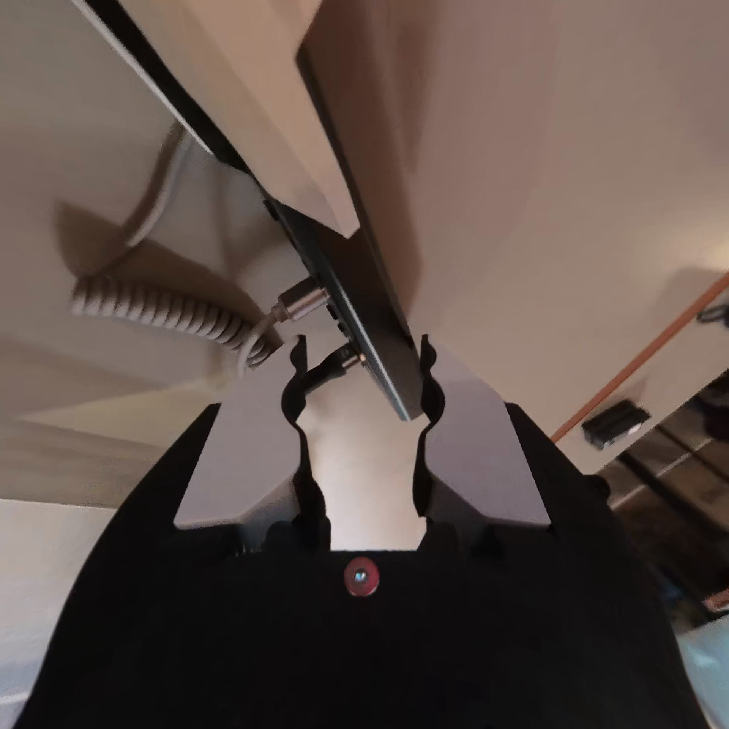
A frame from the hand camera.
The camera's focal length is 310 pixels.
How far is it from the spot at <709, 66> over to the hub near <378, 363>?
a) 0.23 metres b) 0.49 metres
a
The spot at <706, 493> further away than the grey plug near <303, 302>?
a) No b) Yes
b
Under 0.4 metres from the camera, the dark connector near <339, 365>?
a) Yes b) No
a
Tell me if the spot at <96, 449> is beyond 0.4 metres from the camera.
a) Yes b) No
b
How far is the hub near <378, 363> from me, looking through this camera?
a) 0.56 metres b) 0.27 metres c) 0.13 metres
c
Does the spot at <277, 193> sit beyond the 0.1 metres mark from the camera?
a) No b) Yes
a
